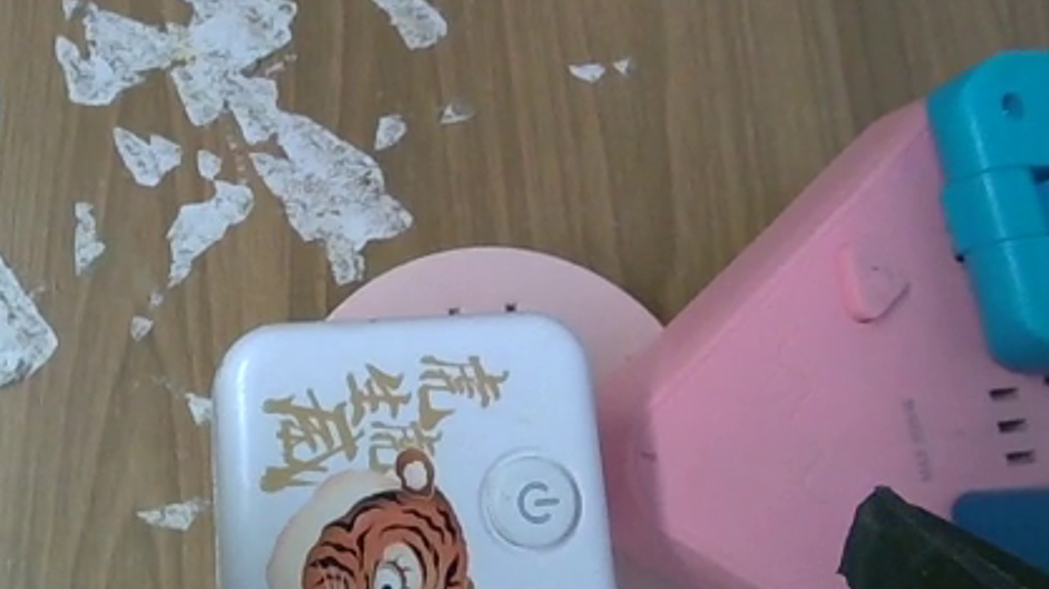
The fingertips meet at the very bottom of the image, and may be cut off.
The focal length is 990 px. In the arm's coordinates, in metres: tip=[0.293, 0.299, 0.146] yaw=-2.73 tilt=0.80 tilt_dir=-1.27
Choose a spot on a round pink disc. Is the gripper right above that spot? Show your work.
Round pink disc: pixel (480, 276)
Going straight down, the gripper lands at: (351, 566)
Error right in the picture ≈ 0.032 m
Error up in the picture ≈ 0.059 m
Picture right, in the arm's axes = (cos(yaw), sin(yaw)) = (cos(-2.73), sin(-2.73)) = (-0.916, -0.400)
Picture up, in the arm's axes = (-sin(yaw), cos(yaw)) = (0.400, -0.916)
Move = error right × picture right + error up × picture up = 0.032 × (-0.916, -0.400) + 0.059 × (0.400, -0.916) = (-0.006, -0.067) m
New position = tip + move = (0.293, 0.299) + (-0.006, -0.067) = (0.287, 0.232) m
Length of the move = √((-0.006)² + (-0.067)²) = 0.067 m
Lined up (within 0.02 m)? 0.067 ≥ 0.02, so no
